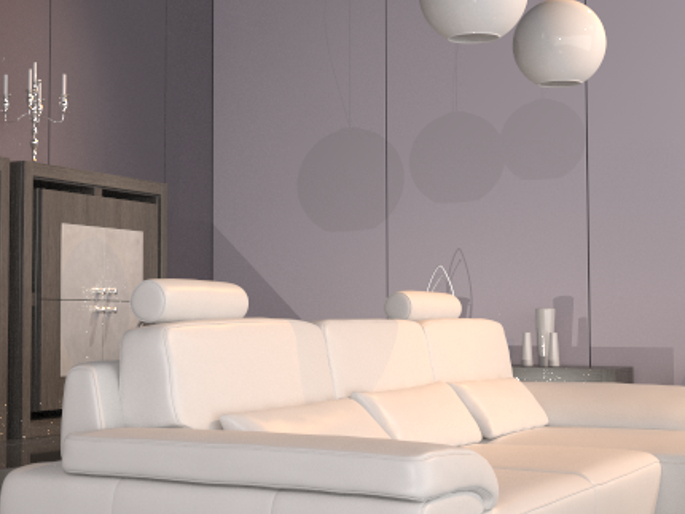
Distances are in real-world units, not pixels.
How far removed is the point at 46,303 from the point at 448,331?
1726mm

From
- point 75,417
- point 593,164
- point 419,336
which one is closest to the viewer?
point 75,417

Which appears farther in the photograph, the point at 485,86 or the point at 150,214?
the point at 485,86

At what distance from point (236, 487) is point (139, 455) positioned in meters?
0.21

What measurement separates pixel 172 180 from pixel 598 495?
4083mm

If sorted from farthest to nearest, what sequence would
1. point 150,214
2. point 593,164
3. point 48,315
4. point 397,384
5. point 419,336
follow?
point 593,164, point 150,214, point 48,315, point 419,336, point 397,384

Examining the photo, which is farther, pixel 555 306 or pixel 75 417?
pixel 555 306

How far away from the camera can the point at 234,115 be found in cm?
749

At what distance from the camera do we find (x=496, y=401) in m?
4.49

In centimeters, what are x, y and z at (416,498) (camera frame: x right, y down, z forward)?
(13, 42, 250)

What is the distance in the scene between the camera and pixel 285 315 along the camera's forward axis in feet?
24.0

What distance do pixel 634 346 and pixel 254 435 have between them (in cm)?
415

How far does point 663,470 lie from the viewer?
4114mm

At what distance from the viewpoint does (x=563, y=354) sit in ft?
22.1

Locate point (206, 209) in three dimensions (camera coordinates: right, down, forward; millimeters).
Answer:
(-725, -254, 7473)

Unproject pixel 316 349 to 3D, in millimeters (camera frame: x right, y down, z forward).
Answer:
(-70, 239, 3674)

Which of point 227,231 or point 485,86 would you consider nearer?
point 485,86

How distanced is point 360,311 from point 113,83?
66.3 inches

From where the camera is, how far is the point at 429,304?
469cm

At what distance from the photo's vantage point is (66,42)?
249 inches

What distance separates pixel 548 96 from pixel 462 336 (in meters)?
2.40

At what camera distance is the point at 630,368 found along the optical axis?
6487 millimetres

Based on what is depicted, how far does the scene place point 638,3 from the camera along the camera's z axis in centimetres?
665
